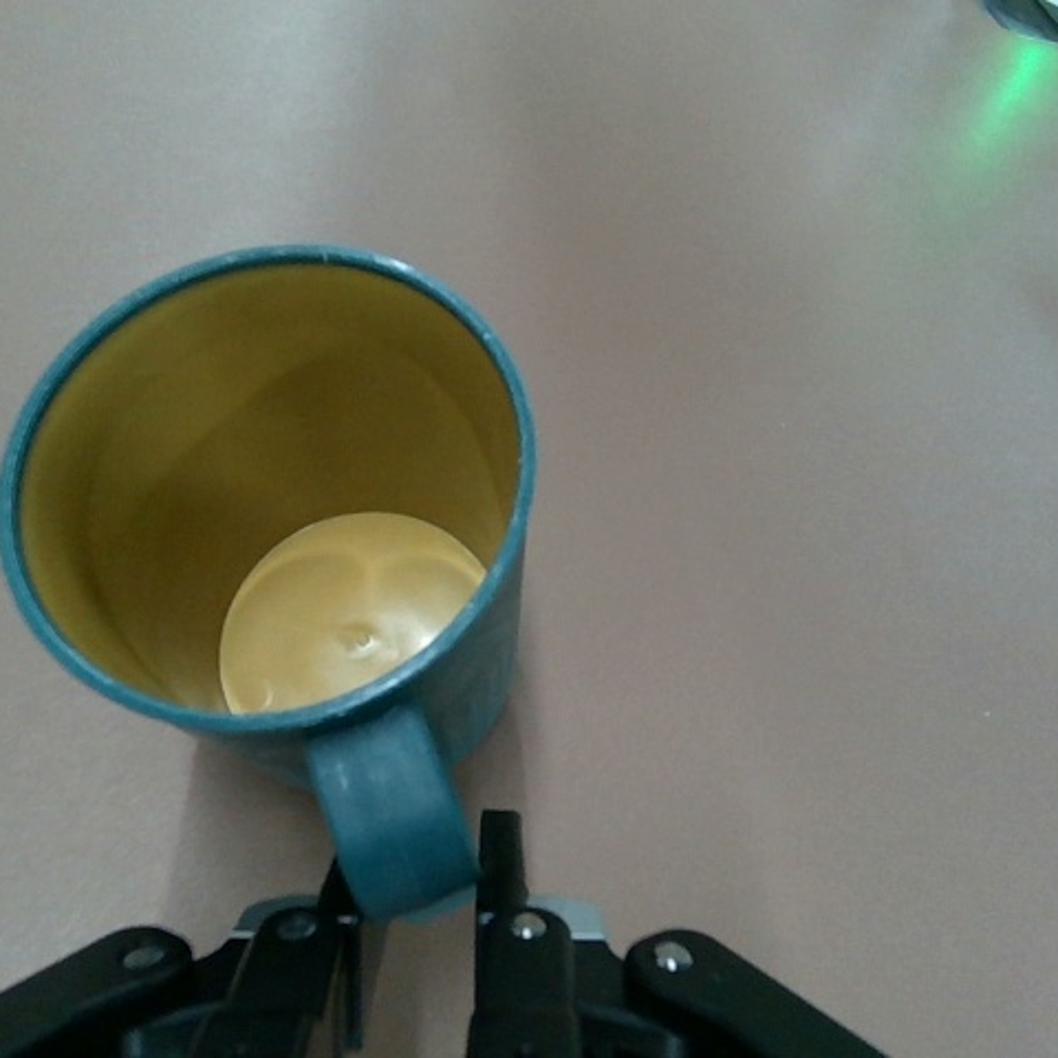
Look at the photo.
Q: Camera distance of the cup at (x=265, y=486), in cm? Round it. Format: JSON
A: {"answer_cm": 18}
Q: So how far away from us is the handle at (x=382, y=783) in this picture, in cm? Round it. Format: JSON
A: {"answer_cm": 11}
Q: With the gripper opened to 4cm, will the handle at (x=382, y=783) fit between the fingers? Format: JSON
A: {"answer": true}
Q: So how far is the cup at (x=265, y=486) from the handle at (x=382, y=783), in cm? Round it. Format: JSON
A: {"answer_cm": 9}
